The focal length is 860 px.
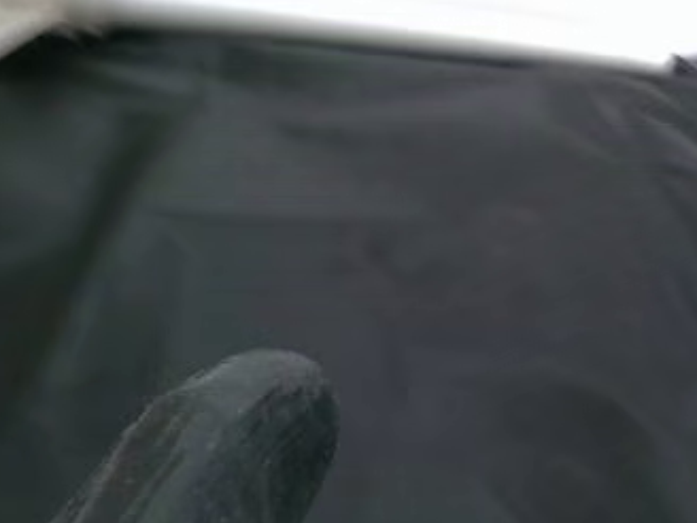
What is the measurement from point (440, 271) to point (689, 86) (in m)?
0.318

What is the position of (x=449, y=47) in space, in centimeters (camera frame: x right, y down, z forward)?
(6.5, -13.7, 55.3)

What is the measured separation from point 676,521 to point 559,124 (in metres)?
0.282

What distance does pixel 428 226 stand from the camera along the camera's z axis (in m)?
0.322

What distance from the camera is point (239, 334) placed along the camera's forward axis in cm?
25.3

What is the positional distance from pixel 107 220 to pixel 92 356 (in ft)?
0.304

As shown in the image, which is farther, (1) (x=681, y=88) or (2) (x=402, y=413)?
(1) (x=681, y=88)

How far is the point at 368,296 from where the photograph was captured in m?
0.273

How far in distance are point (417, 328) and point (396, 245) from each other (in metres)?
0.056

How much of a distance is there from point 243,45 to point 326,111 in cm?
12.7

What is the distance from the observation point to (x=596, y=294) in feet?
0.904

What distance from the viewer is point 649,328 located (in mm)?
257

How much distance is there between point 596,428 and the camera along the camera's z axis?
0.214m

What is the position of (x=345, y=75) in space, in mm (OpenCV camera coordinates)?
(-1, -106, 499)

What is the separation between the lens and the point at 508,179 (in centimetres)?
36.4

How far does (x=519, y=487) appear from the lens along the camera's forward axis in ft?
0.642

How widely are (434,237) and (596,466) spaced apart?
0.131m

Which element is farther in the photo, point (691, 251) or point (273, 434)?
point (691, 251)

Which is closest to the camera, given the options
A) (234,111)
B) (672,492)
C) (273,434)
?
(273,434)

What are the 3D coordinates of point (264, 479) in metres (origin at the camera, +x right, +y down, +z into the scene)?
(-0.008, 0.020, 0.081)

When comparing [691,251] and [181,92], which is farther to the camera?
[181,92]

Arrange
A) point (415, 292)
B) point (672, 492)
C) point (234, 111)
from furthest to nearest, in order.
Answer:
point (234, 111), point (415, 292), point (672, 492)

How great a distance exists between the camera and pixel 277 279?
0.283 meters
